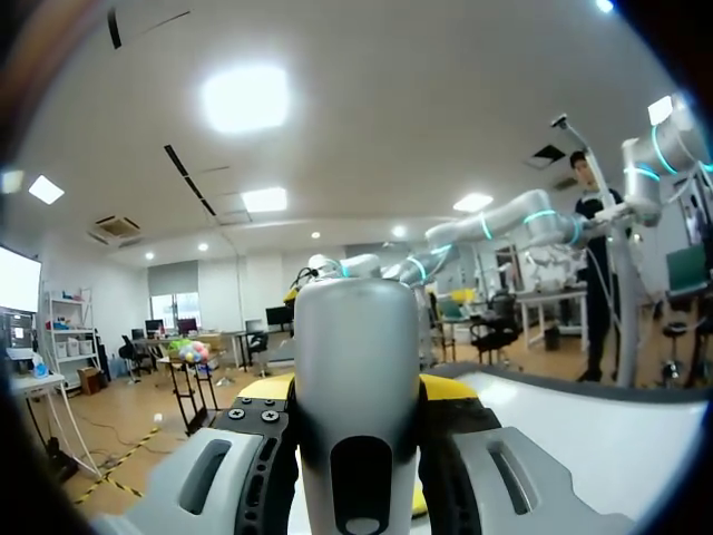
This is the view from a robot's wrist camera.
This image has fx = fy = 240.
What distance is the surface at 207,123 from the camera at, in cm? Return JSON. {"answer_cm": 134.3}
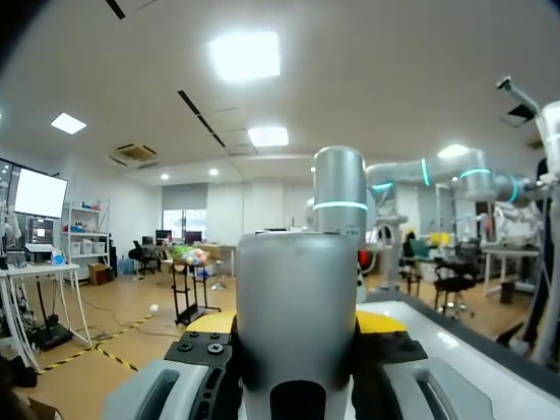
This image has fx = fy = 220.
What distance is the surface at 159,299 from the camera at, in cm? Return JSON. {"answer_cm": 281.2}
